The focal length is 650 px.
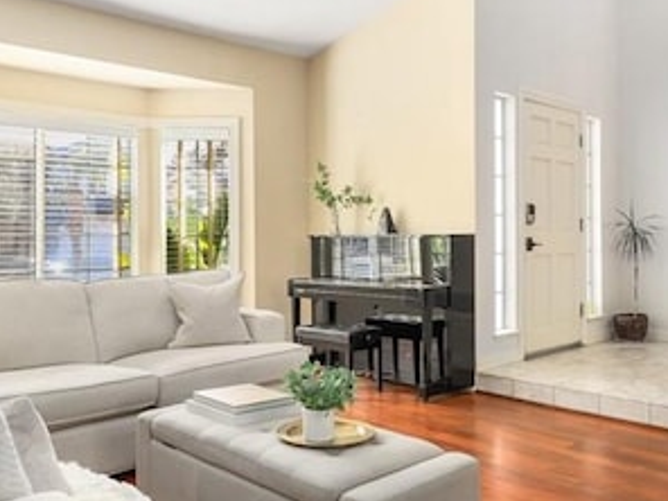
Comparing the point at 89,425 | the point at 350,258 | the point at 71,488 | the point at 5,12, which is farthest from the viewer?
the point at 350,258

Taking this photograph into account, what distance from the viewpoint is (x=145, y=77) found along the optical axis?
5.18 meters

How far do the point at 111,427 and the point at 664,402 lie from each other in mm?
2995

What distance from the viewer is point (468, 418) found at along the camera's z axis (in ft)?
12.8

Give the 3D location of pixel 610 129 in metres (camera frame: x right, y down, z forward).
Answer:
(2.57, -1.12, 5.90)

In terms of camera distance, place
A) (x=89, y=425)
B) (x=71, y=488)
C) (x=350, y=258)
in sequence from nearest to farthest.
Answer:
(x=71, y=488) → (x=89, y=425) → (x=350, y=258)

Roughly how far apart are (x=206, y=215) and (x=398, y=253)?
1.82m

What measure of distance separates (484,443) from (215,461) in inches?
69.1

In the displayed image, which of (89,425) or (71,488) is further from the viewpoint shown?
(89,425)

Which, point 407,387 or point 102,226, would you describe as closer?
point 407,387

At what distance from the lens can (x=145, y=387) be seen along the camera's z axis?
10.3 feet

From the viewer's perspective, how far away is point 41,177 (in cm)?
515

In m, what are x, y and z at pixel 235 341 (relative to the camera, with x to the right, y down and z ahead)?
(-0.57, 0.53, 3.87)

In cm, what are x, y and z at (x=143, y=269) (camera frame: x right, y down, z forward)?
(-162, 16, 563)

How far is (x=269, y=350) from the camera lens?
370cm

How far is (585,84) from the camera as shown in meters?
5.58

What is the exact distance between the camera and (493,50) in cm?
464

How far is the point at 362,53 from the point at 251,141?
1.18 metres

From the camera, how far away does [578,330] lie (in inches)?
219

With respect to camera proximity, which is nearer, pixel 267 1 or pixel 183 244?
pixel 267 1

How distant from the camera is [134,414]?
10.2 feet

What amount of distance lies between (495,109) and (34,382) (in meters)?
3.48

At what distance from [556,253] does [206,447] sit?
3837mm
